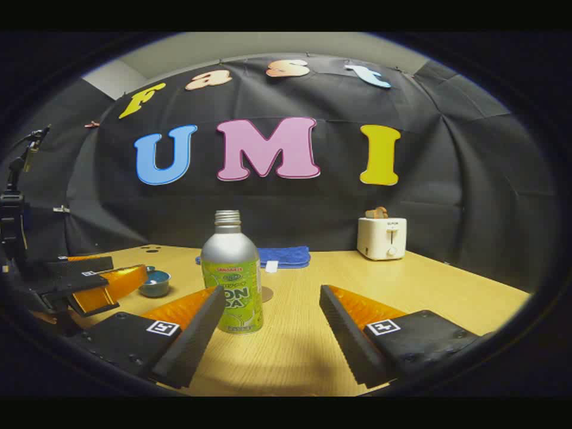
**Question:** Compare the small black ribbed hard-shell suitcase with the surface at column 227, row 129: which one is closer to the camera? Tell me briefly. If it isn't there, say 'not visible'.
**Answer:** not visible

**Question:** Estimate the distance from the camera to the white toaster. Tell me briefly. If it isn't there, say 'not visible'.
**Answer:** Looks like 52.7 centimeters.

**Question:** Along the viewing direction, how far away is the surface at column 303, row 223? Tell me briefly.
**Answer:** I'd say 69.4 centimeters.

